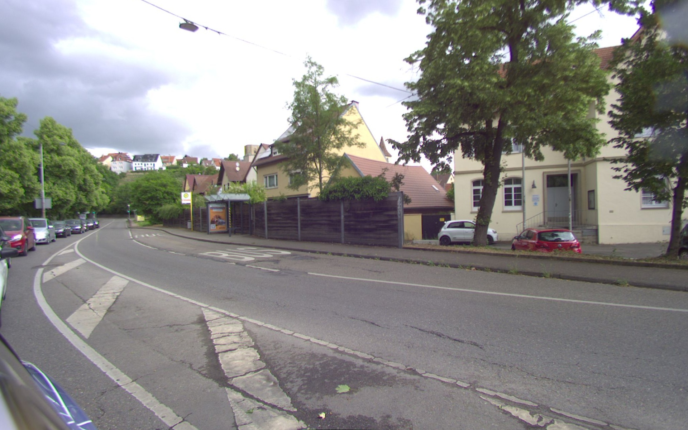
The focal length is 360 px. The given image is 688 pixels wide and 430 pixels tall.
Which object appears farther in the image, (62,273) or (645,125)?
(62,273)

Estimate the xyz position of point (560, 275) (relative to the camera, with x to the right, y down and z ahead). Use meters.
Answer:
(4.83, 1.30, 7.79)

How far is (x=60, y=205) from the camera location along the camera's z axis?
160 ft

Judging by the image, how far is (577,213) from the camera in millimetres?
22587

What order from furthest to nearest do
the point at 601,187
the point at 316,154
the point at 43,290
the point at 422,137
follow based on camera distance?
the point at 601,187
the point at 316,154
the point at 422,137
the point at 43,290

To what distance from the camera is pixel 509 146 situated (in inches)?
572

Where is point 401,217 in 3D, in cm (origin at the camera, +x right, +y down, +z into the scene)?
(233, 14, 1321)

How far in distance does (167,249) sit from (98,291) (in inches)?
449

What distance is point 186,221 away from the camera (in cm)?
3654

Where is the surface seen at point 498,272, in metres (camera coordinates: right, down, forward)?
(3.94, 1.39, 8.77)

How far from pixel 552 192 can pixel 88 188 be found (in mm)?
66137

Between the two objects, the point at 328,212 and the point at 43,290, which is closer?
the point at 43,290

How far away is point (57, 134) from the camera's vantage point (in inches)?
1963

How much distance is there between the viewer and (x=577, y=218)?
22.7m

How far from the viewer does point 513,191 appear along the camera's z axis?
88.4 feet

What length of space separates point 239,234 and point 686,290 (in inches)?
928

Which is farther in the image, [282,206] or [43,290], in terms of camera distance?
[282,206]

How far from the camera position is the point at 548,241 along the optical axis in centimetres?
1330

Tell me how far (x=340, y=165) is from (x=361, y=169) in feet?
37.0

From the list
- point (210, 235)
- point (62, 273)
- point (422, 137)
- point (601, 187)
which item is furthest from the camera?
point (210, 235)

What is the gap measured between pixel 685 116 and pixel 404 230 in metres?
8.32

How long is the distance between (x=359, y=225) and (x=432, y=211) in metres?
18.4

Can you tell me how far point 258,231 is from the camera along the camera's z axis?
2163 centimetres
